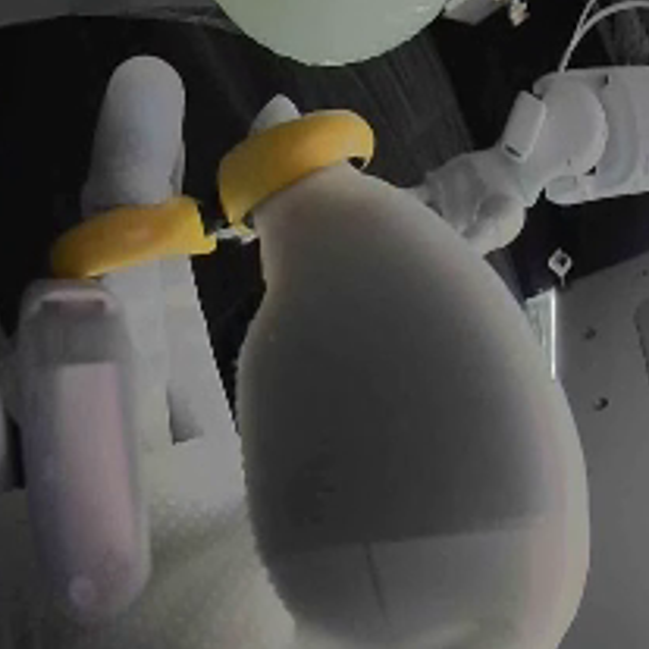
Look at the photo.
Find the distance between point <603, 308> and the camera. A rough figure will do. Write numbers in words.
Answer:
two hundred thirty-eight centimetres
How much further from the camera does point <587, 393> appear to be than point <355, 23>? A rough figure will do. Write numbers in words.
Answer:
one hundred eighty-six centimetres
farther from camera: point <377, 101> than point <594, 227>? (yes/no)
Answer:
no
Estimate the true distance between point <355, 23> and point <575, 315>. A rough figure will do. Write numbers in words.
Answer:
two hundred eighty-seven centimetres
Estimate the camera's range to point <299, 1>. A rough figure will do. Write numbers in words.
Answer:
sixteen centimetres
